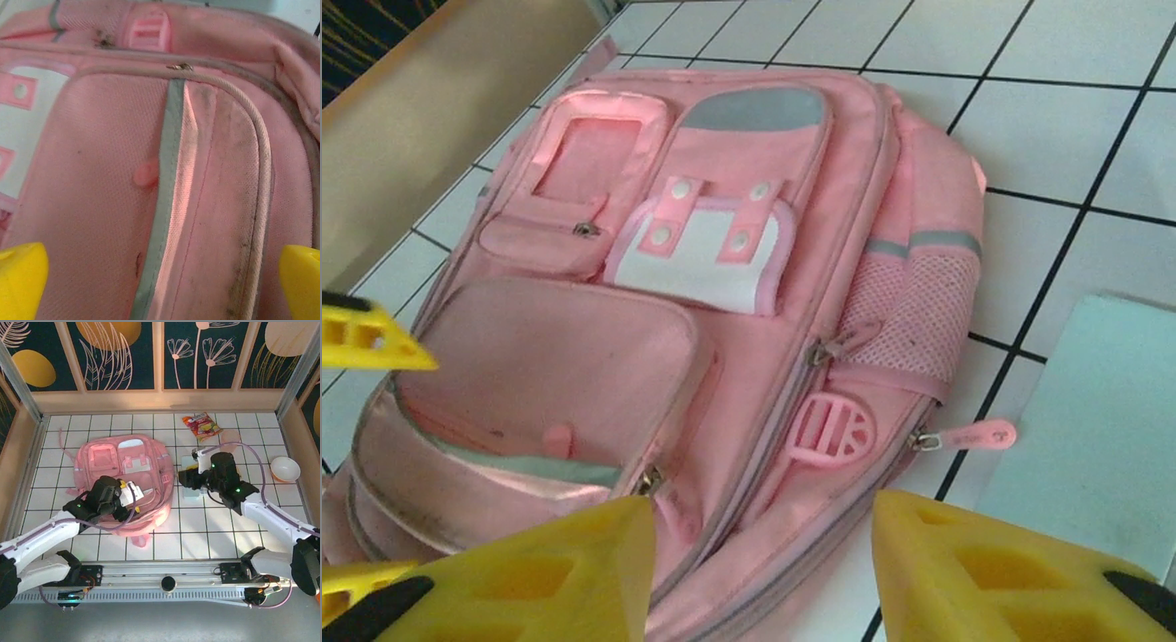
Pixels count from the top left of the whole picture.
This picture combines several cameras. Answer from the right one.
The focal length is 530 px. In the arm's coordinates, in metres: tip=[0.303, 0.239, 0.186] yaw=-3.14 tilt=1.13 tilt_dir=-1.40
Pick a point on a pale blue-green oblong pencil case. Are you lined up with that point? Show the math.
Pale blue-green oblong pencil case: at (1109, 428)
Going straight down, the gripper lands at: (896, 633)
Error right in the image ≈ 0.101 m
Error up in the image ≈ 0.065 m
Image right, in the arm's axes = (cos(yaw), sin(yaw)) = (cos(-3.14), sin(-3.14)) = (-1.000, -0.002)
Image up, in the arm's axes = (-sin(yaw), cos(yaw)) = (0.002, -1.000)
Move = error right * image right + error up * image up = 0.101 * (-1.000, -0.002) + 0.065 * (0.002, -1.000) = (-0.101, -0.065) m
Goal = tip + move = (0.303, 0.239) + (-0.101, -0.065) = (0.202, 0.174) m
Distance to move = sqrt((-0.101)^2 + (-0.065)^2) = 0.120 m
Lined up (within 0.02 m)? 0.120 >= 0.02, so no
